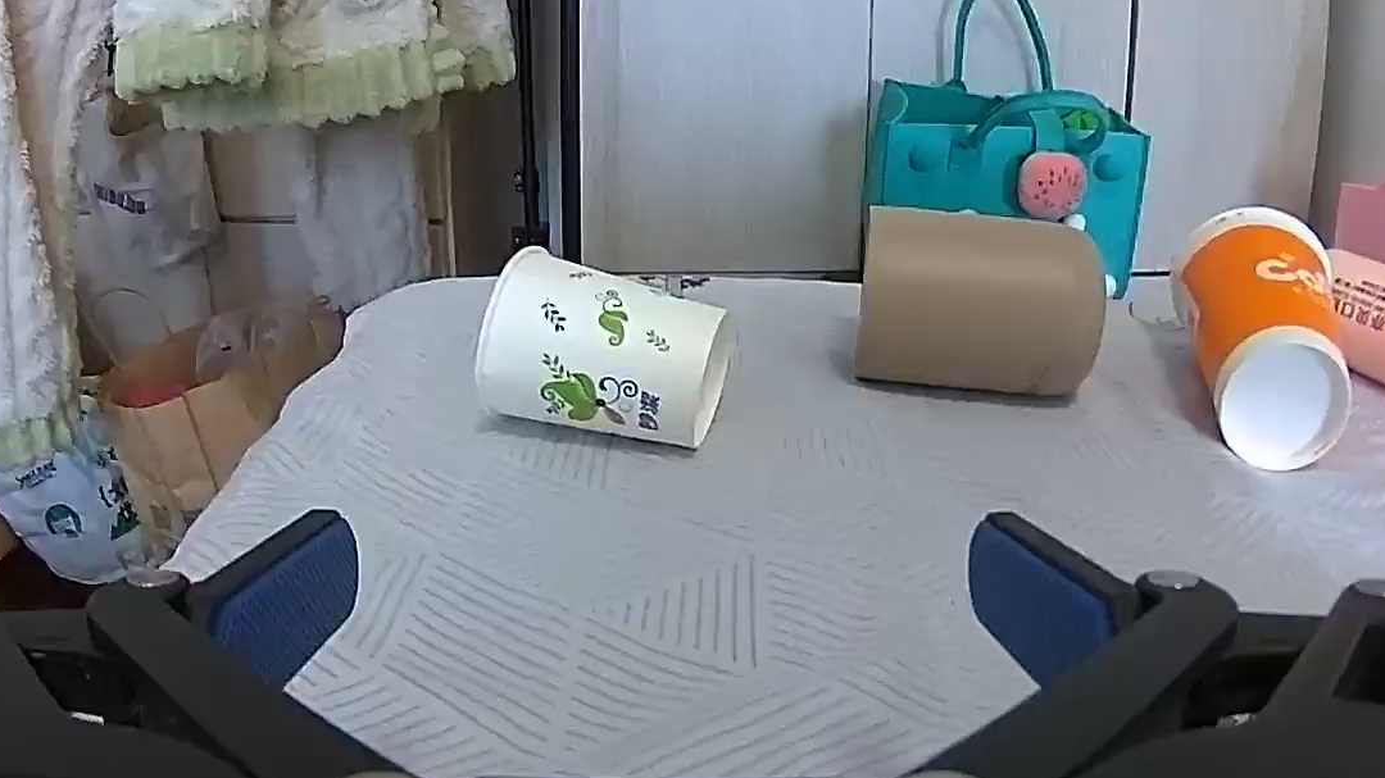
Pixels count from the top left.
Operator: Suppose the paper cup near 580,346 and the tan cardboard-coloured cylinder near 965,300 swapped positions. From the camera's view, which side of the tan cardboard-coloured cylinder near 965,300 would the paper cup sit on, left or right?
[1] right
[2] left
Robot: [1]
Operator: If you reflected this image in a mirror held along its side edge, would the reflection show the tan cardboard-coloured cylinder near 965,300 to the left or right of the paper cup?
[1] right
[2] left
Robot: [2]
